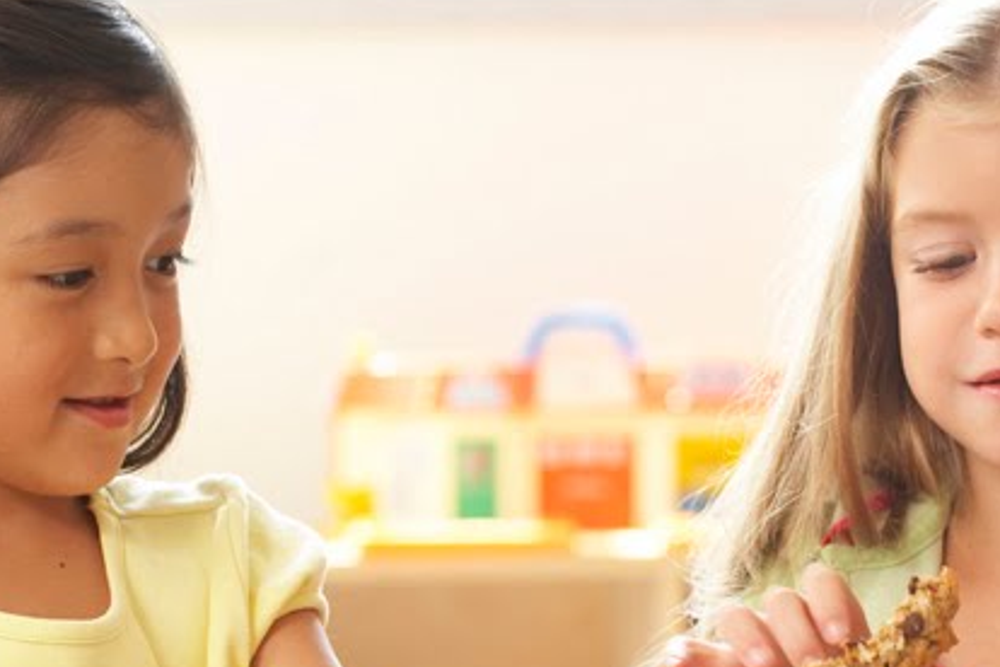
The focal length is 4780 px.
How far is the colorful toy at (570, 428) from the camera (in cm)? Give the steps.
Opposite edges: (330, 428), (757, 428)
Physical size: about 33.0 cm
Size in pixels = 757 - 330 = 427 px
Distance from the camera = focal length * physical size / size in pixels = 4780 * 33.0 / 427 = 369.4 cm
